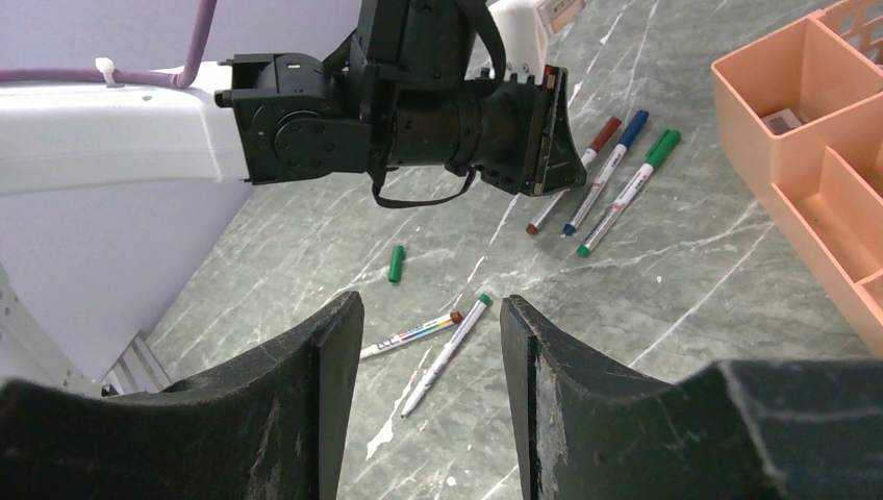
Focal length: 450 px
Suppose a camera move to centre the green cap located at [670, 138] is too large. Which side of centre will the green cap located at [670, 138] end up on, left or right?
Left.
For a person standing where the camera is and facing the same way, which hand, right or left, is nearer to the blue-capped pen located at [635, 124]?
Right.
